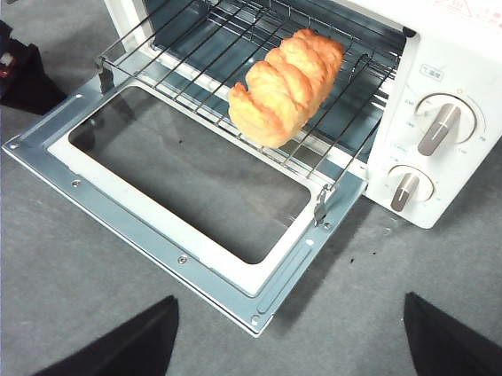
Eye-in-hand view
- Is the oven at pixel <143, 148> less than 20 cm from where the fingers end?
- No
- What's the approach distance from the fingertips to the bread at pixel <288, 83>? In centimeters, please. Use a full sentence.
- Counting only the direction the gripper points, the bread at pixel <288, 83> is ahead of the jaw tips by 21.6 cm.
- How far is the bread at pixel <288, 83> laterally from where the fingertips are? In centimeters, please. Use a full sentence.
- Taken left-right from the claw, the bread at pixel <288, 83> is located 0.2 cm left.
- If I want the jaws centered on the bread at pixel <288, 83> vertically in the wrist view, how far up or down do I go? In centimeters, please. Use a full sentence.
- To line the gripper up with the bread at pixel <288, 83> in its own frame, it must move 5.3 cm up.
